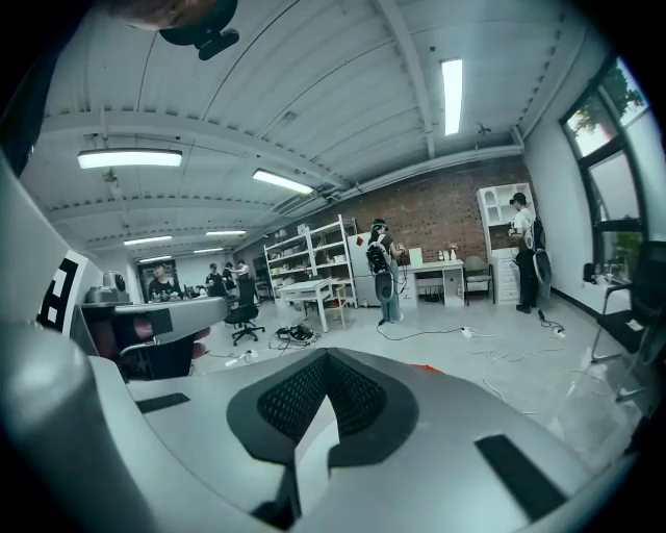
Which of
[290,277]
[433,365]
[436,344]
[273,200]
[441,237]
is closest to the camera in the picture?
[433,365]

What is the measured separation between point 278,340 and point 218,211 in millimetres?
3295

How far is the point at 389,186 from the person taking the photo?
9.575ft

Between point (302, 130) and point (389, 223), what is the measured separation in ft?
7.565

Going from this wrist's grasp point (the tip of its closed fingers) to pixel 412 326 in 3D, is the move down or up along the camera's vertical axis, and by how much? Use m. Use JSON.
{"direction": "down", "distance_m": 0.713}

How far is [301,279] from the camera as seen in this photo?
424.3 cm

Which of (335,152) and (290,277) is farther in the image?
(290,277)

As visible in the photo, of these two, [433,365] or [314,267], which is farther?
[314,267]

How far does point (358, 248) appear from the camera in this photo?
2.960 meters

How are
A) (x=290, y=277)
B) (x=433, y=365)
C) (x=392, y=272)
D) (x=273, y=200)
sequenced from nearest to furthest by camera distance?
1. (x=433, y=365)
2. (x=392, y=272)
3. (x=273, y=200)
4. (x=290, y=277)

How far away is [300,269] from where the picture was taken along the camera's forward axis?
394.1 centimetres

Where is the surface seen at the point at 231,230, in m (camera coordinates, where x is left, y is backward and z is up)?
(2.934, -4.224, 1.205)

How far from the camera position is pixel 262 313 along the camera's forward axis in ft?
12.772

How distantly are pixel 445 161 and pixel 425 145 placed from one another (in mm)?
466

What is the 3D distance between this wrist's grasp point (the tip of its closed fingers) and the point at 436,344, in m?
1.933

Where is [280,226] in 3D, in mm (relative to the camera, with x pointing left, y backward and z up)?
(1548, -4786, 1404)

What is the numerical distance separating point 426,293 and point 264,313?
3772mm

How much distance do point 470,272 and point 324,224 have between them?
11.167 ft

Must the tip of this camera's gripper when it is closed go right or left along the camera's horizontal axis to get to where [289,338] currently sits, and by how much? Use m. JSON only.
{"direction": "left", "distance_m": 0.577}

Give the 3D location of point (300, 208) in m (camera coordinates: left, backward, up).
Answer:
(0.734, -3.807, 1.571)

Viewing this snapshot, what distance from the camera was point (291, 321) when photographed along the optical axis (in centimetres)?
305.8

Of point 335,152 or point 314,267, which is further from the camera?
point 314,267

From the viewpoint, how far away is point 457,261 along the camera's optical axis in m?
2.200

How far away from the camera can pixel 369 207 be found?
3251mm

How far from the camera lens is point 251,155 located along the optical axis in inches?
71.18

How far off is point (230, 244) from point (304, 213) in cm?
371.3

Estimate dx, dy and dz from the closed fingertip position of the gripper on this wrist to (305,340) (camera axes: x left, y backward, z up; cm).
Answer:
(31.6, -192.7, -90.8)
